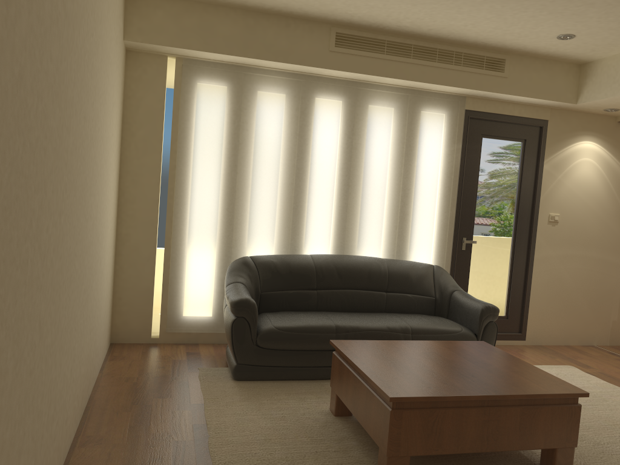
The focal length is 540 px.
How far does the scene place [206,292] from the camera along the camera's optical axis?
4.99 m

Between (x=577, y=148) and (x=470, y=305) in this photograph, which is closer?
(x=470, y=305)

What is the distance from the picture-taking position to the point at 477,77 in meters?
5.20

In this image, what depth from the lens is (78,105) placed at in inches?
99.8

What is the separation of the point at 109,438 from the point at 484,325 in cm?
307

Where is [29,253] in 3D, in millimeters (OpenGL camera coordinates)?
(-940, -70, -1802)

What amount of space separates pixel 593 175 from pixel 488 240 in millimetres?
1444

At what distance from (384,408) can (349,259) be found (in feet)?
7.62

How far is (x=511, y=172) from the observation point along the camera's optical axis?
19.0 feet

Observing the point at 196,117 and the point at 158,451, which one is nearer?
the point at 158,451

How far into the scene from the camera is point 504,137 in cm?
570

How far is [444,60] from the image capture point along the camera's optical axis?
5.33 m

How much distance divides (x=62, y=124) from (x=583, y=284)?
573cm

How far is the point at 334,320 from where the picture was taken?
4.35 metres

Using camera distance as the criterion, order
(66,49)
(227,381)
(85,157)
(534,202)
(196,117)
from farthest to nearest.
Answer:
(534,202) → (196,117) → (227,381) → (85,157) → (66,49)

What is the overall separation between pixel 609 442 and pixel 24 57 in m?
3.87

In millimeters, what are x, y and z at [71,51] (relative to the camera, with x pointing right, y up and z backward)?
(-1018, 773, -2288)

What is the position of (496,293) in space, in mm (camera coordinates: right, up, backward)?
(2038, -670, -5858)

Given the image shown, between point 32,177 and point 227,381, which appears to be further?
point 227,381

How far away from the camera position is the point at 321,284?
482 centimetres

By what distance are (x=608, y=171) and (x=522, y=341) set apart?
215 centimetres

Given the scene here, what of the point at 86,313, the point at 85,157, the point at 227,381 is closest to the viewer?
the point at 85,157

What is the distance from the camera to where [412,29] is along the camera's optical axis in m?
4.78
